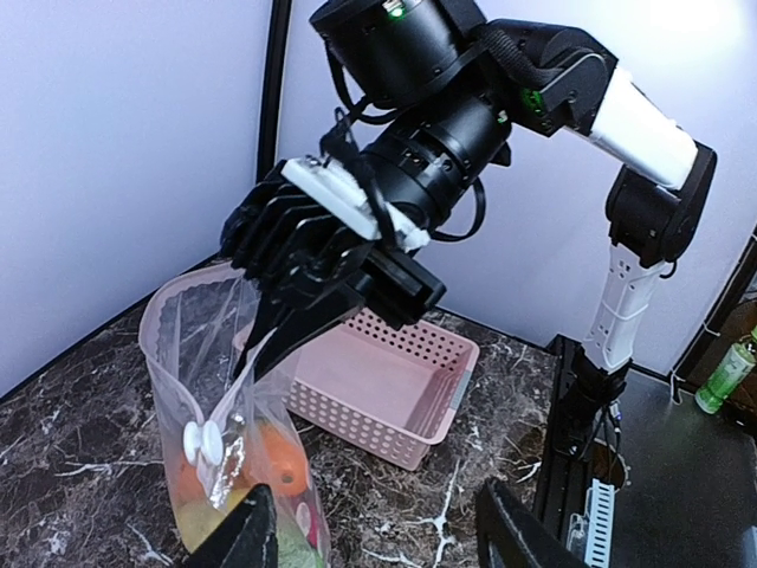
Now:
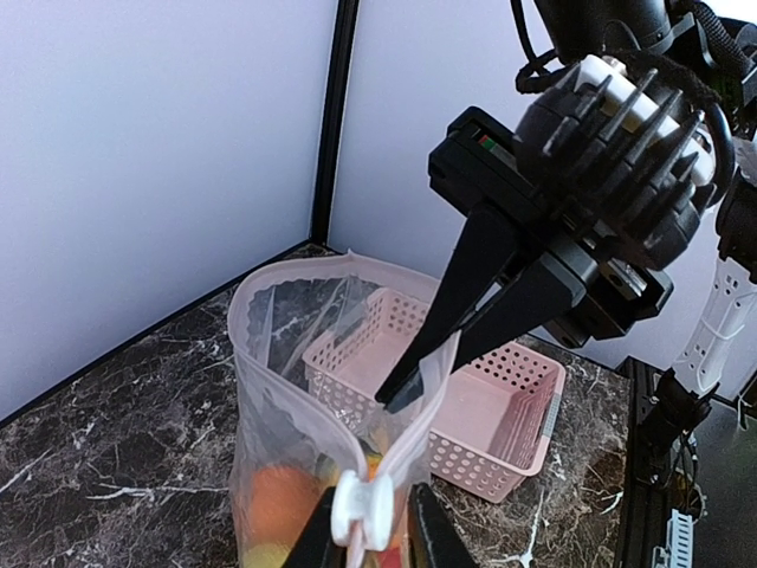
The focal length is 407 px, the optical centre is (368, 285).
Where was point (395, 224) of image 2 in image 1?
hidden
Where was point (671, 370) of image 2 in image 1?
[582, 349]
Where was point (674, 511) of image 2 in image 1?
[595, 481]
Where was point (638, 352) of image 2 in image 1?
[568, 330]
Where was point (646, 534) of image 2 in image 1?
[564, 501]
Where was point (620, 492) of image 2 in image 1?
[538, 462]
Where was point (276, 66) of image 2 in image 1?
[211, 75]
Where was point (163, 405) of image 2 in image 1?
[118, 391]
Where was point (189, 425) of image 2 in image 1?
[140, 407]
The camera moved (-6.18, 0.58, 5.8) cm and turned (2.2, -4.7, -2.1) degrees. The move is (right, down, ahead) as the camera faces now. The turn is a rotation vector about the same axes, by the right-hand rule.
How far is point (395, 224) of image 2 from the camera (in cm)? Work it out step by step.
Match in image 1: hidden, so can't triangulate
Estimated depth: about 84.0 cm
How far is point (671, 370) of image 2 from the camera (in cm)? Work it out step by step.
Match in image 1: (582, 349)
Lens distortion: too large to triangulate
Estimated depth: about 42.7 cm
